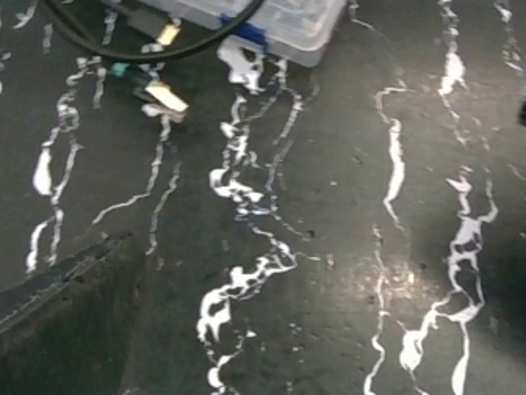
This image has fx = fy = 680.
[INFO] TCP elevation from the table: 21.9 cm
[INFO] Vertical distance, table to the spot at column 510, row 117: 0.0 cm
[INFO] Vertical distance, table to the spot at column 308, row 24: 3.6 cm
